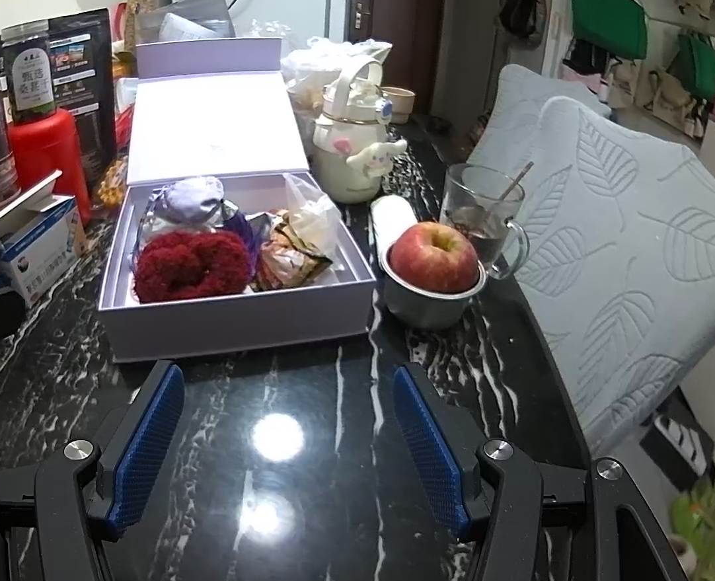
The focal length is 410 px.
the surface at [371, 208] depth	510 millimeters
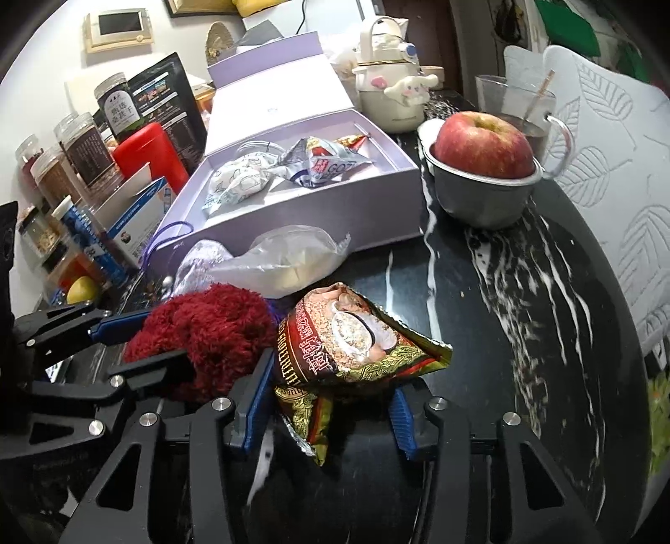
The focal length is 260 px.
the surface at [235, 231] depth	168 millimeters
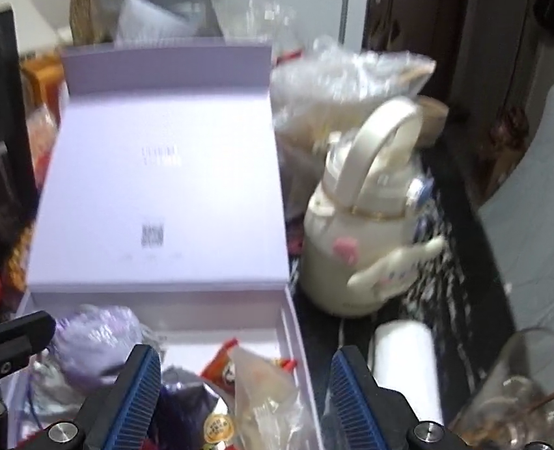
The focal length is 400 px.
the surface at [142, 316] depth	316 millimeters
